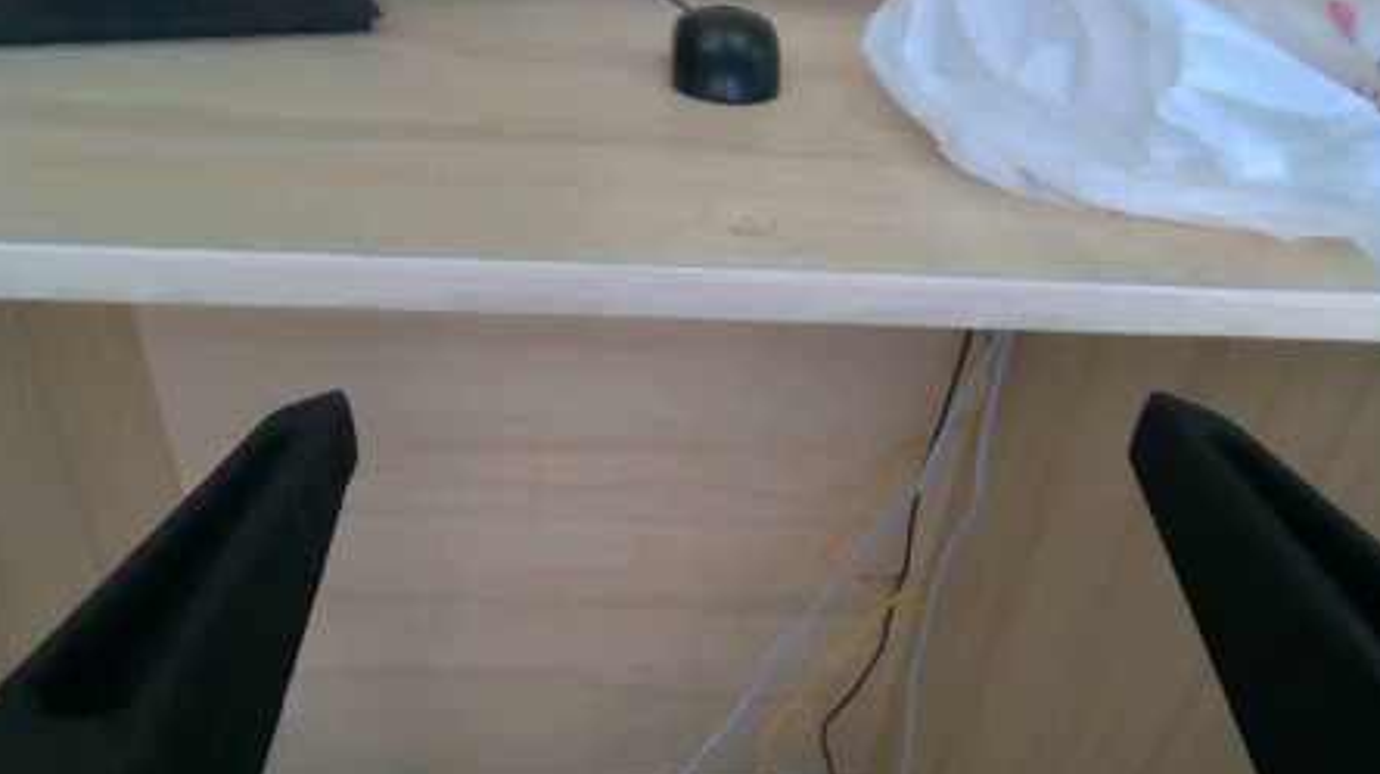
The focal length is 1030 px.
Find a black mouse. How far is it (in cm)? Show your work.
Pixel: (728, 45)
Edges: (676, 55), (778, 55)
Size in the image = 778 − 676 = 102 px
Actual size ≈ 4.9 cm
Depth = focal length × actual size / size in the image = 1030 × 4.9 / 102 = 49.5 cm
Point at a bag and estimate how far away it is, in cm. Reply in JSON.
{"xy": [1226, 57], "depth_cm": 32.2}
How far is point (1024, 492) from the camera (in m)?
0.878
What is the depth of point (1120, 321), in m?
0.351
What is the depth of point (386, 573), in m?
1.066
